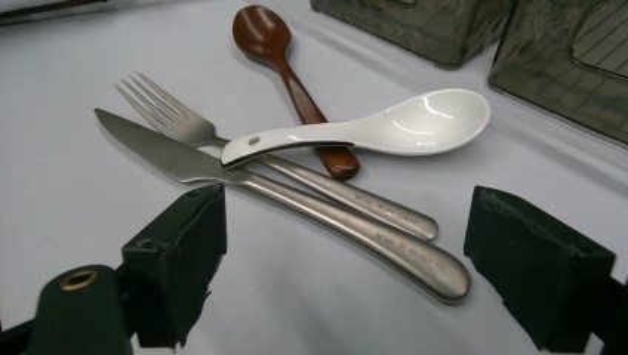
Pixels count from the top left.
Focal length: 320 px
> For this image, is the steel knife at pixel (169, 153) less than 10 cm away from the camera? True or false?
false
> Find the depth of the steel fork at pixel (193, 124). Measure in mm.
193 mm
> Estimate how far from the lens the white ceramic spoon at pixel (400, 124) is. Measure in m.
0.164 m
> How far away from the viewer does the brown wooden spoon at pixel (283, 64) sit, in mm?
210 mm
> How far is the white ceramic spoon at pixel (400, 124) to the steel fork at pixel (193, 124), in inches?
4.7 in
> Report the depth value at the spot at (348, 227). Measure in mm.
138 mm
